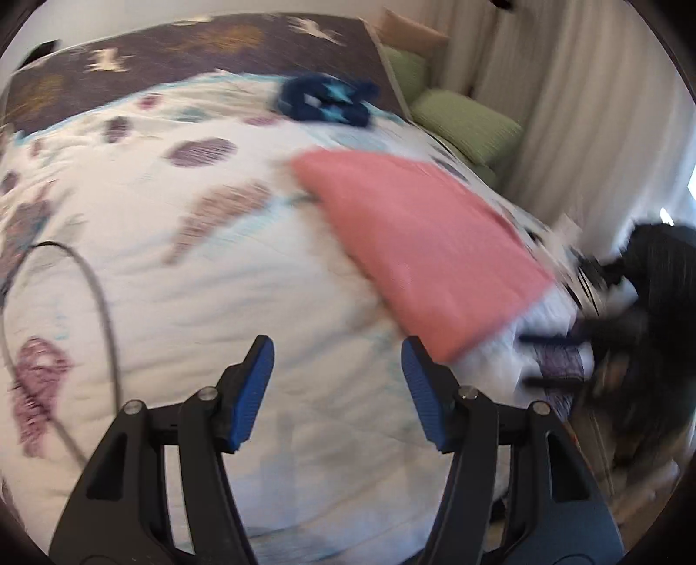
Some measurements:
From the viewpoint of this photo, pixel column 503, row 317 is 16.9 centimeters away.
The straight-line distance between the folded navy star-print garment at column 326, row 101 and the shell-patterned quilt at column 174, row 269 is 46.6 centimeters.
The picture puts the folded pink garment at column 426, row 243 at a depth of 20.6 centimeters.
The distance between the lens and the folded navy star-print garment at column 326, row 101 is 46.7 centimeters.
Pixel column 412, row 357 is at a depth of 10.4 centimeters.
The distance between the camera and the shell-patterned quilt at column 174, row 269 comes out to 18.0 centimeters.
From the lens, pixel column 405, row 202 is about 24.0 centimeters away.
Pixel column 301, row 234 and the folded pink garment at column 426, row 243 sit about 10.6 centimeters from each other.
